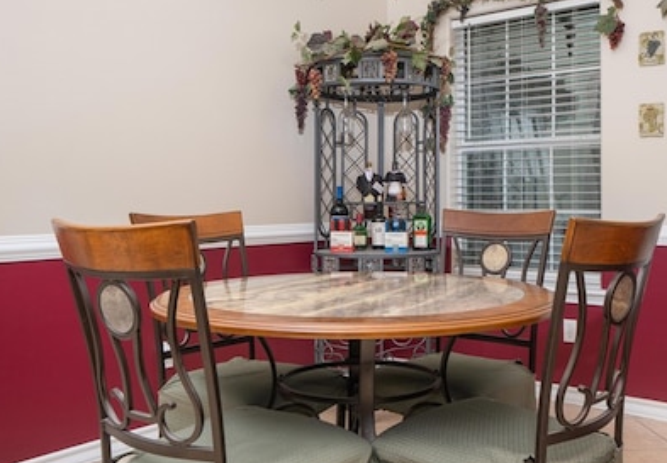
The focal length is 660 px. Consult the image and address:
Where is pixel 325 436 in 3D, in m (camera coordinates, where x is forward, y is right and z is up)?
(1.57, -0.01, -0.47)

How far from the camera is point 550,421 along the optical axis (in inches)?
61.7

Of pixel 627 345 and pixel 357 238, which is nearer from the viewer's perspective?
pixel 627 345

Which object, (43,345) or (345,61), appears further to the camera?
(345,61)

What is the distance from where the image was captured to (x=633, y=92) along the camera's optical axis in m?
3.04

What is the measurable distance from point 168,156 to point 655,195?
2282 millimetres

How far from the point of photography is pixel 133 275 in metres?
1.35

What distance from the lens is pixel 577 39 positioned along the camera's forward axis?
328cm

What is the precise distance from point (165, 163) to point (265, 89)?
693 mm

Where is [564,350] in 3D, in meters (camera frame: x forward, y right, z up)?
(3.17, 1.14, -0.59)

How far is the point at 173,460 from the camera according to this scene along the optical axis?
1492 mm

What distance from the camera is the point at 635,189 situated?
306 centimetres

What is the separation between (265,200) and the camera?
11.2 feet

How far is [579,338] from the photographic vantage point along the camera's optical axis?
146 centimetres

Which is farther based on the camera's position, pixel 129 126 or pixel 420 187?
pixel 420 187

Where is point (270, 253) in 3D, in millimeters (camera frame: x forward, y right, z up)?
(3412, -310, -107)

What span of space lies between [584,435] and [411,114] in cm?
209

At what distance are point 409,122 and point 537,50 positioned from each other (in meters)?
0.87

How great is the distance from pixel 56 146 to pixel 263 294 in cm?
127

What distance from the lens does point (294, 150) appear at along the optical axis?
3.54 metres

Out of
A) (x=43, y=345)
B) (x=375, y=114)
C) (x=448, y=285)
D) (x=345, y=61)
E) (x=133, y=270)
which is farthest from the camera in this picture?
(x=375, y=114)

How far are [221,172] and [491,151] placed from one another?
4.96 feet

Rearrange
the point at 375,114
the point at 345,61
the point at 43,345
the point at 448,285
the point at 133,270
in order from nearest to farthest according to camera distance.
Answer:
the point at 133,270
the point at 448,285
the point at 43,345
the point at 345,61
the point at 375,114
